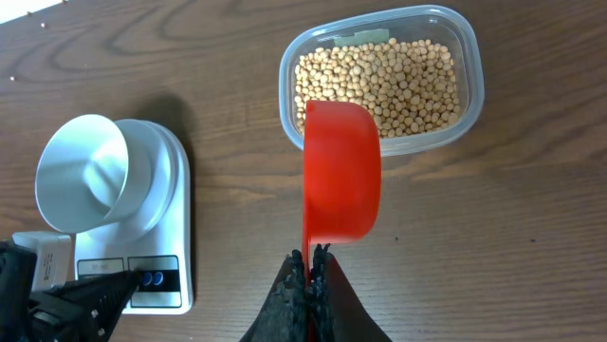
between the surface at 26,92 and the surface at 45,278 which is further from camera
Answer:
Looks like the surface at 26,92.
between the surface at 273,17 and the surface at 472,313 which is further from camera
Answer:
Looks like the surface at 273,17.
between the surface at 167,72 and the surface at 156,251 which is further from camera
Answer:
Looks like the surface at 167,72.
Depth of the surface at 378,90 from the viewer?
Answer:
Roughly 27 cm.
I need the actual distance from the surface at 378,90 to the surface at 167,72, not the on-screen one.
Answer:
Looks like 29 cm.
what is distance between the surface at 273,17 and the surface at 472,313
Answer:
That's roughly 38 cm.
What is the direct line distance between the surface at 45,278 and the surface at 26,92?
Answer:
roughly 39 cm
